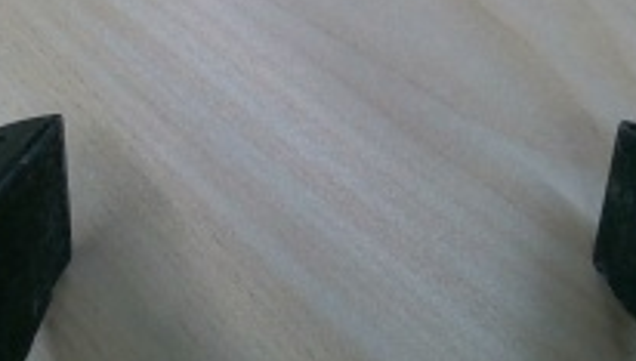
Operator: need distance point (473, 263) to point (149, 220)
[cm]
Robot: 5.0 centimetres
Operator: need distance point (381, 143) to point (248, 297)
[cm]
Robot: 3.3 centimetres
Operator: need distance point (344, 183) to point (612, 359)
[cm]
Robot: 4.6 centimetres
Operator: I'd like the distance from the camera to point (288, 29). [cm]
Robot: 12.0 centimetres
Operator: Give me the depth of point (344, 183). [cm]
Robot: 10.9 centimetres
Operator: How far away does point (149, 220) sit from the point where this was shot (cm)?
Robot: 10.5 centimetres
